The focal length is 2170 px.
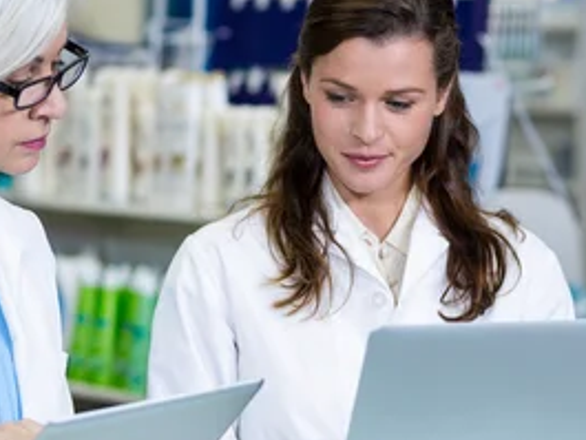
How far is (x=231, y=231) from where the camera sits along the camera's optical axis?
277cm

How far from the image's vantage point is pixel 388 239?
281 centimetres

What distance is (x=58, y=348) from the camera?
2.61 metres

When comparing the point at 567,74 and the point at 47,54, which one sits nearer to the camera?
the point at 47,54

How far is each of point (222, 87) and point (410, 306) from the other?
2274mm

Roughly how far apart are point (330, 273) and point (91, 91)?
8.03ft

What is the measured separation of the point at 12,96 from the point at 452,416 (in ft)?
1.98

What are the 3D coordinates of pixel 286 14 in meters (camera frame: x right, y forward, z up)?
(-0.01, 4.61, 0.44)

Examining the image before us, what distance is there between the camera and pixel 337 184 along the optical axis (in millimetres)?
2794

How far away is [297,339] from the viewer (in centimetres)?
271

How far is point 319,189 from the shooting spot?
280 cm

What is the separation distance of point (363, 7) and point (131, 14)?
6140mm

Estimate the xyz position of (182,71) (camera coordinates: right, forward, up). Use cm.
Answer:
(-26, 509, 35)

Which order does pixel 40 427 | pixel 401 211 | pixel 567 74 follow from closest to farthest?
pixel 40 427 < pixel 401 211 < pixel 567 74

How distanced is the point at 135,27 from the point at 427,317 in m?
6.10

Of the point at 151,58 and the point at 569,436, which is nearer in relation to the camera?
the point at 569,436

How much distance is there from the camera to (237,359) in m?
2.73

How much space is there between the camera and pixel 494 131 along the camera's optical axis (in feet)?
14.6

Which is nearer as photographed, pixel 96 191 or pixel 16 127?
pixel 16 127

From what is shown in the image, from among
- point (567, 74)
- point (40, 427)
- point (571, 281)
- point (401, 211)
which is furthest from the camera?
point (567, 74)

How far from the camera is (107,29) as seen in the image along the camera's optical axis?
8802 millimetres

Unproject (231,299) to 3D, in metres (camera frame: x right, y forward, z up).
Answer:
(-0.08, 2.72, -0.10)

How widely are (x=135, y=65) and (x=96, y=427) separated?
3.18 m
